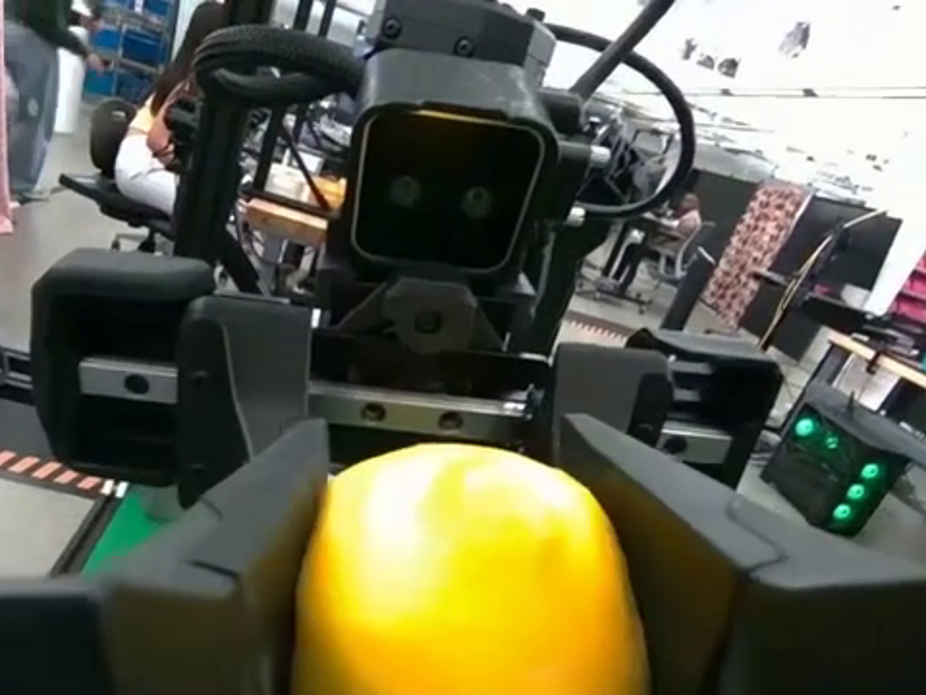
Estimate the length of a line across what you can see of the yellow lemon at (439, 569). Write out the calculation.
Physical span ≈ 4.0 cm
Edges: (303, 569), (624, 569)
Apparent span = 624 - 303 = 321 px
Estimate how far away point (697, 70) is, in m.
5.01
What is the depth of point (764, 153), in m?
4.62
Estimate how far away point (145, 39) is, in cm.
466.8
